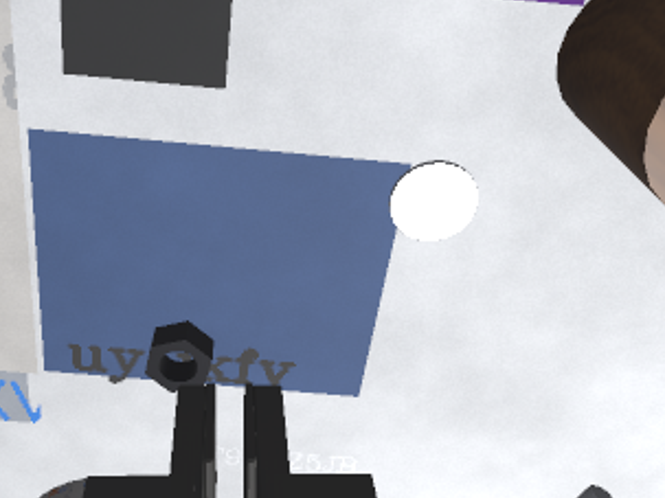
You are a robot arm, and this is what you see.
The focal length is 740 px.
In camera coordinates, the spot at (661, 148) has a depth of 0.154 metres.
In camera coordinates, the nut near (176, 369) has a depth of 0.234 metres.
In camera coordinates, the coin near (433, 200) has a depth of 0.213 metres.
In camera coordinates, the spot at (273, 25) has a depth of 0.186 metres.
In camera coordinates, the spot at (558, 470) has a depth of 0.275 metres.
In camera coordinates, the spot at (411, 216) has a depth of 0.215 metres.
